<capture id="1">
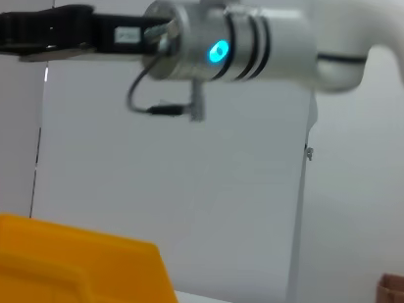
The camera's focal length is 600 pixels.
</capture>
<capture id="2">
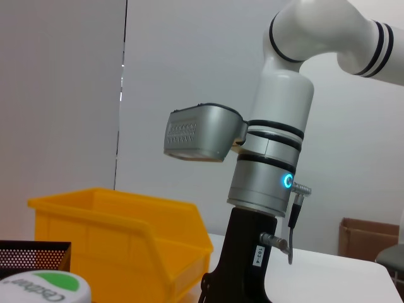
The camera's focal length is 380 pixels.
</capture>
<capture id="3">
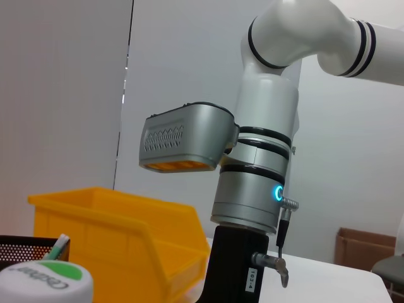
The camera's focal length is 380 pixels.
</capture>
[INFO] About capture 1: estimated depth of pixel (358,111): 2648 millimetres
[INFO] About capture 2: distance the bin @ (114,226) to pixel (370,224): 2471 millimetres
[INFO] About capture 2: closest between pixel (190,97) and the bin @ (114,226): the bin @ (114,226)
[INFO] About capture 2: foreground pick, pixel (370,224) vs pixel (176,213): pixel (176,213)
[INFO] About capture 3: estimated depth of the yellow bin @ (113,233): 464 millimetres
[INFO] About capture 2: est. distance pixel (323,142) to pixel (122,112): 1961 millimetres
